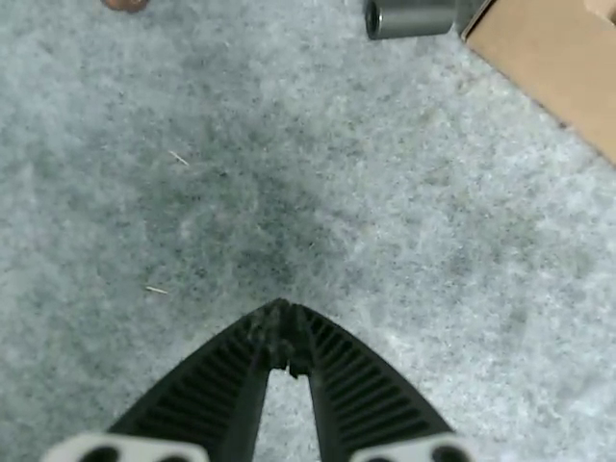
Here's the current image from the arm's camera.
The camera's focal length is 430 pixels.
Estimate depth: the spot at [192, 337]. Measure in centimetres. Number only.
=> 14.8
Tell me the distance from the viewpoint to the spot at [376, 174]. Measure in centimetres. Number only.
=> 17.5
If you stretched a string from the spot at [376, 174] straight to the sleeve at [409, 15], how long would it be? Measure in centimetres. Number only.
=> 6.8
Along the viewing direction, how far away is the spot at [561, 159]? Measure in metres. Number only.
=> 0.192
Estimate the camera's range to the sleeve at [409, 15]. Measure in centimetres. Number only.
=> 18.0
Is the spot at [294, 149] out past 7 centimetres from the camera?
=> Yep
